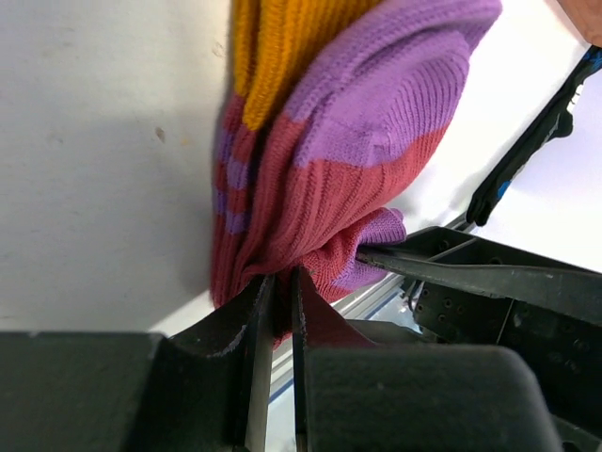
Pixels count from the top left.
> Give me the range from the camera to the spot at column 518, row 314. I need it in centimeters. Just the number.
18.2
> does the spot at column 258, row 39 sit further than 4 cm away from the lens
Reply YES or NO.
YES
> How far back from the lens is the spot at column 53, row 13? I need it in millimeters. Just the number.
61
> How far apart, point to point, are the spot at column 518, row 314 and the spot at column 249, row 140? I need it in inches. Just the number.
6.4
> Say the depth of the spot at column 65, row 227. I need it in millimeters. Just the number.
85
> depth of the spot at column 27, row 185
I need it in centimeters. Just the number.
7.4
